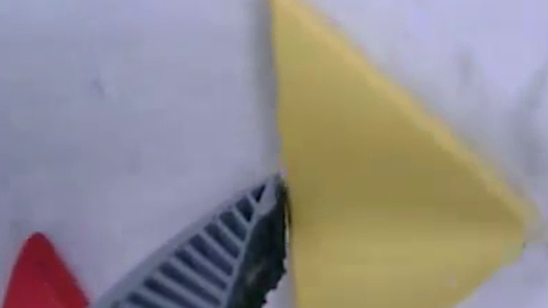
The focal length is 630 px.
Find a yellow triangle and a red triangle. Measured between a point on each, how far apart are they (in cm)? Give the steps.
Yellow triangle: at (403, 222), depth ≈ 11.9 cm
Red triangle: at (45, 296), depth ≈ 12.7 cm
Difference across the image ≈ 7.3 cm
Depth difference = 12.7 − 11.9 = 0.8 cm
Distance = √(difference across the image² + depth difference²) = √(7.3² + 0.8²) = 7.3 cm
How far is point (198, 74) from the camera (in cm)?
11.7
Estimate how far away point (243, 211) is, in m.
0.11
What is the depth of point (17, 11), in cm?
11.3
